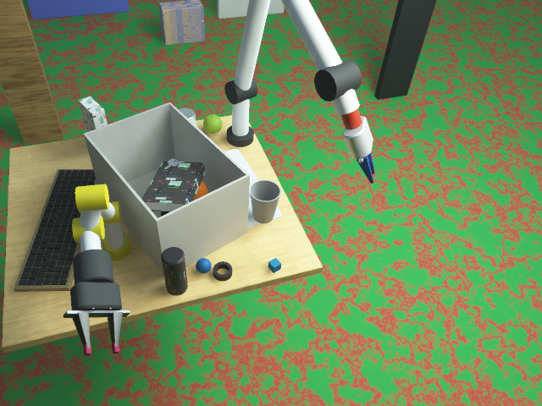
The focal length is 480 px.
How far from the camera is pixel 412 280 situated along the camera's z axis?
2.165 m

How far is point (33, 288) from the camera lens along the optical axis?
3.778 ft

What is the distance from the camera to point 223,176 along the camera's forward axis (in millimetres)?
1286

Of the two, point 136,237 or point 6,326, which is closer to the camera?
point 6,326

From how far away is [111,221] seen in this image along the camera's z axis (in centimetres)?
114.1

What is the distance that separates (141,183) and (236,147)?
339 millimetres

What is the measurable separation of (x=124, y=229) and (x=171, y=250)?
0.273 metres

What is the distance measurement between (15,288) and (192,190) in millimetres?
484

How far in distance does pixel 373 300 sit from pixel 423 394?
0.428 meters

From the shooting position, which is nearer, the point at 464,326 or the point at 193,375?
the point at 193,375

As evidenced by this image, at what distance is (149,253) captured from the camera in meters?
1.235

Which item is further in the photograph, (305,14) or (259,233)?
(259,233)

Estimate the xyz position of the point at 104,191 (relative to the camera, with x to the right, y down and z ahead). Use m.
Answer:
(-0.333, -0.023, 0.952)

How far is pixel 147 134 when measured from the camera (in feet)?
4.531

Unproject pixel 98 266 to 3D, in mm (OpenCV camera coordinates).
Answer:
(-344, 126, 948)

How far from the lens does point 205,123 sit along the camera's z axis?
1600 millimetres

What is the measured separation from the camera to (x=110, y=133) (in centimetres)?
129.4
